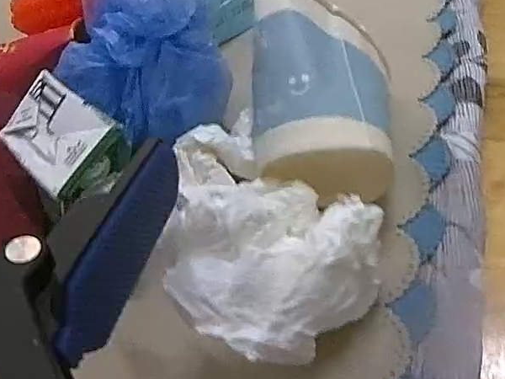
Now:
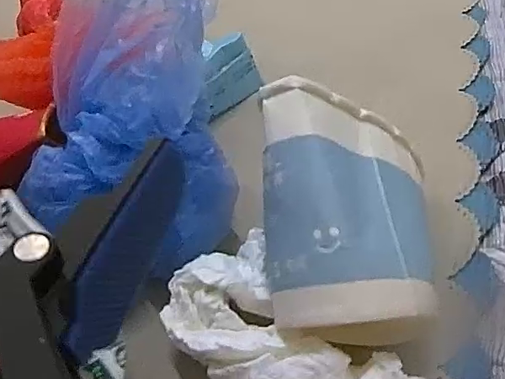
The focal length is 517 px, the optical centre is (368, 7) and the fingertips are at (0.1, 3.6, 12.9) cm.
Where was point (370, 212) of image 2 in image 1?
[335, 71]
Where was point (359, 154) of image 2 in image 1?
[329, 34]
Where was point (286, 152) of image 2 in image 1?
[269, 23]
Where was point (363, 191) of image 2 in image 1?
[330, 57]
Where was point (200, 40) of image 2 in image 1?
out of view
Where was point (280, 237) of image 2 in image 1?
[263, 90]
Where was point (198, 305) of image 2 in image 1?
[194, 164]
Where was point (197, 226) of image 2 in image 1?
[197, 108]
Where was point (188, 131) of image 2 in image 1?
[191, 26]
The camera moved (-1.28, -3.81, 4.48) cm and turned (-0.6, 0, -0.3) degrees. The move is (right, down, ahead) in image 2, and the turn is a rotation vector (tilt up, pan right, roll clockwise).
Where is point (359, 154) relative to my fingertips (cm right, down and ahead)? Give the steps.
Same point in image 1: (329, 34)
Lens distortion: small
Without the rotation = (329, 34) rotated by (0.6, 0, 0.3) degrees = (329, 28)
Parallax in y = 28 - 154 = -126 px
Pixels from centre = 28 - 7 = 21 px
Depth = (focal length * move down - pixels from centre * move ahead) / parallax = (517 * (-3.81) - 21 * 4.48) / (-126) = (-1969.77 - 94.08) / (-126) = -2063.85 / (-126) = 16.4 cm
Right of the camera ~ -0.3 cm
Down from the camera ~ 4.8 cm
From the fingertips = (right, down, depth) - fingertips = (-0.3, 4.8, 16.4) - (0.1, 3.6, 12.9) = (-0.4, 1.2, 3.5) cm
If I closed now, would that point be between the fingertips? no
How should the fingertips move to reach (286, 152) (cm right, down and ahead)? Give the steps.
Same point in image 1: (269, 23)
Lens distortion: small
Without the rotation = (269, 23) rotated by (0.6, 0, 0.3) degrees = (269, 17)
Parallax in y = 17 - 152 = -135 px
Pixels from centre = 17 - 7 = 10 px
Depth = (focal length * move down - pixels from centre * move ahead) / parallax = (517 * (-3.81) - 10 * 4.48) / (-135) = (-1969.77 - 44.8) / (-135) = -2014.57 / (-135) = 14.9 cm
Right of the camera ~ -2.5 cm
Down from the camera ~ 4.3 cm
From the fingertips = (right, down, depth) - fingertips = (-2.5, 4.3, 14.9) - (0.1, 3.6, 12.9) = (-2.6, 0.7, 2.0) cm
If I closed now, would that point be between the fingertips? no
